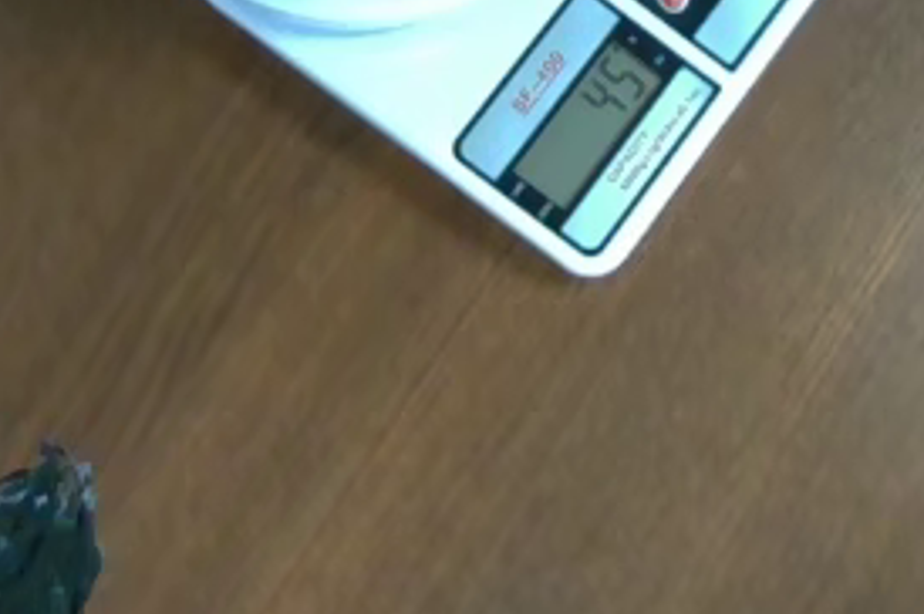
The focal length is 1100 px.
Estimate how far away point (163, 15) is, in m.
0.364
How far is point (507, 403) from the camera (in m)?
0.341
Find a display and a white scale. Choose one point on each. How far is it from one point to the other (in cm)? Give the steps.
Display: pixel (591, 123), depth: about 34.0 cm
White scale: pixel (554, 38), depth: about 34.3 cm
Difference across the image: about 2.9 cm
Depth difference = 34.3 - 34.0 = 0.3 cm
Total distance = sqrt(difference across the image^2 + depth difference^2) = sqrt(2.9^2 + 0.3^2) = 2.9 cm
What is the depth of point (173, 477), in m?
0.334
